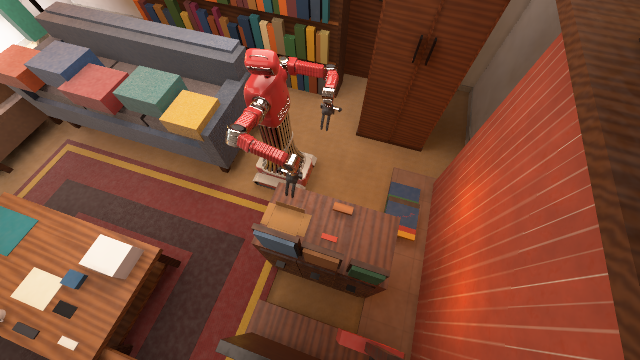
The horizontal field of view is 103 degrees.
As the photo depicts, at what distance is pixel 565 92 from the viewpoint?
1.11 meters

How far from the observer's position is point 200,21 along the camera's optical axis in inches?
114.41

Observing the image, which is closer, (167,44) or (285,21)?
(167,44)

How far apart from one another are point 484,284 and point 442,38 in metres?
1.63

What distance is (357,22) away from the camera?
9.527 feet

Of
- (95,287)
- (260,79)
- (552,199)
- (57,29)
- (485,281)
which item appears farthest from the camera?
(57,29)

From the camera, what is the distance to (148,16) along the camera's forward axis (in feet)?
10.11

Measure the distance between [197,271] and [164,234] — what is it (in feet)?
1.70

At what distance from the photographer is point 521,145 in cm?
132.7

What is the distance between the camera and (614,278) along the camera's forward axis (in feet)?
1.93

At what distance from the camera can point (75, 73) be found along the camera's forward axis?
2.29 meters

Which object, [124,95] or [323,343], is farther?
[124,95]

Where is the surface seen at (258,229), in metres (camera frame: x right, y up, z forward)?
(-0.311, -0.250, 1.295)

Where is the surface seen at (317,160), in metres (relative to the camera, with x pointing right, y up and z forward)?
(-0.028, 0.219, 2.881)

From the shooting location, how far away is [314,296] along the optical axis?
2.23m

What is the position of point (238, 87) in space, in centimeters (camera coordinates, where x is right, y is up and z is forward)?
(-75.5, 85.7, 237.3)

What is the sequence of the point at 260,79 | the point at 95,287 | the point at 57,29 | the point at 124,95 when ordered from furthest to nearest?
the point at 57,29
the point at 124,95
the point at 95,287
the point at 260,79

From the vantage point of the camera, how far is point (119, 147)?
9.750 feet

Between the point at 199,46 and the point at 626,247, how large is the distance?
286.4 centimetres

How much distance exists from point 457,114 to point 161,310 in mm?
3743

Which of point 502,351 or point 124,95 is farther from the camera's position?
point 124,95

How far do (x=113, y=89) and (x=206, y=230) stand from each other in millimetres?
1478

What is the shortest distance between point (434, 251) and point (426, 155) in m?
1.21
